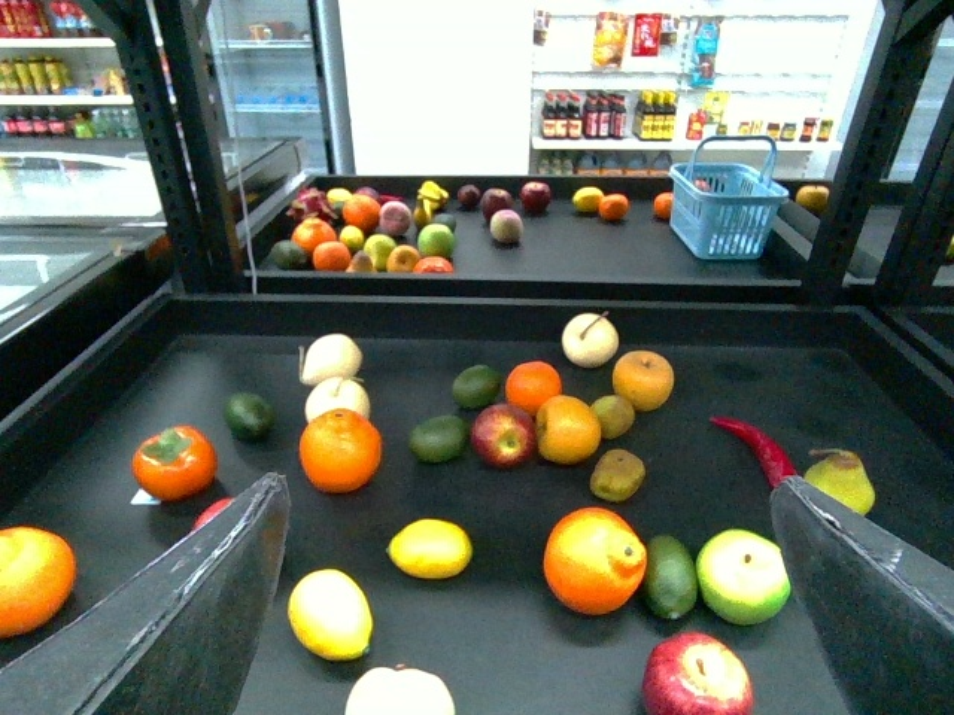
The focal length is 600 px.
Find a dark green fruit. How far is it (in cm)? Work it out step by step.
Location: (668, 574)
Opposite edges: (667, 618), (676, 538)
Apparent span = √((676 − 667)² + (618 − 538)²) = 81 px
Actual span ≈ 7.7 cm
Depth = focal length × actual span ÷ apparent span = 600 × 7.7 ÷ 81 = 57.0 cm
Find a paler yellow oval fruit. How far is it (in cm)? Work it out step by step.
Location: (330, 614)
Opposite edges: (330, 569), (330, 660)
Apparent span = 660 − 569 = 91 px
Actual span ≈ 7.6 cm
Depth = focal length × actual span ÷ apparent span = 600 × 7.6 ÷ 91 = 50.1 cm
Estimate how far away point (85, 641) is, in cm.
6.4
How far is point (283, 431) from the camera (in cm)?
81.5
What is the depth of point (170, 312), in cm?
103.7
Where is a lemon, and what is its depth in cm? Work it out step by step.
Location: (430, 548)
Opposite edges: (386, 549), (473, 549)
Apparent span = 473 − 386 = 87 px
Actual span ≈ 8.8 cm
Depth = focal length × actual span ÷ apparent span = 600 × 8.8 ÷ 87 = 60.7 cm
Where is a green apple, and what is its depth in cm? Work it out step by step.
Location: (743, 574)
Opposite edges: (728, 529), (756, 625)
Apparent span = √((756 − 728)² + (625 − 529)²) = 100 px
Actual span ≈ 8.9 cm
Depth = focal length × actual span ÷ apparent span = 600 × 8.9 ÷ 100 = 53.4 cm
